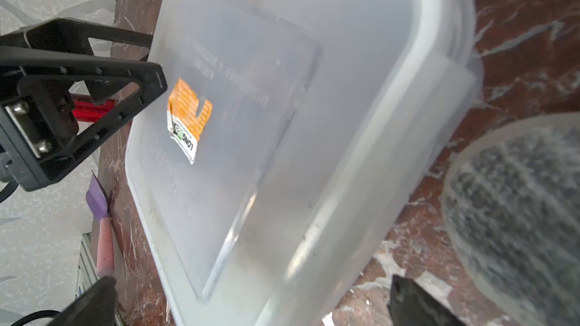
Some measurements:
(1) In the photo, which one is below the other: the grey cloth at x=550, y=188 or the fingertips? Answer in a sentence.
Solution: The fingertips appear below the grey cloth at x=550, y=188 in the photo.
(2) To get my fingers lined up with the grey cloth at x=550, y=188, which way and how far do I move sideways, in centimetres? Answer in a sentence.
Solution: It's 9.8 cm right.
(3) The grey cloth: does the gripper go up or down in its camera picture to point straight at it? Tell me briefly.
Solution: Up.
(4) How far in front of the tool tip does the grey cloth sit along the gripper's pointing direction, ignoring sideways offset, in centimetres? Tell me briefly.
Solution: 1.2 cm forward.
